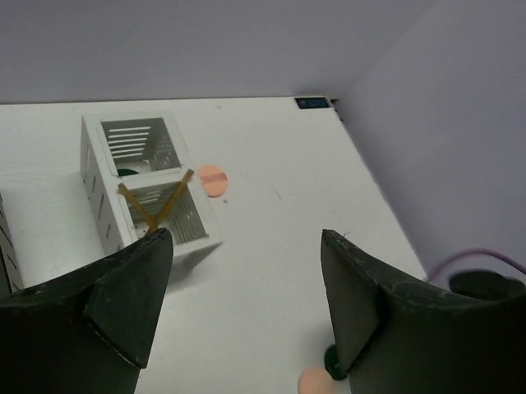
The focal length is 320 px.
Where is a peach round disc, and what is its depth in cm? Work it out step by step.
Pixel: (214, 180)
Endpoints: (207, 165), (220, 195)
Size in pixels = √((220 − 207)² + (195 − 165)²) = 33 px
Physical size ≈ 5.8 cm
Distance from the camera = focal length × physical size / size in pixels = 320 × 5.8 / 33 = 56.2 cm
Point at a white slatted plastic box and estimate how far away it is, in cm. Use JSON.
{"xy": [143, 143], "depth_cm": 44.5}
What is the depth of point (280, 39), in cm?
56.7
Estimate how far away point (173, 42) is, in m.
0.48
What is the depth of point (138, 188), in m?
0.35
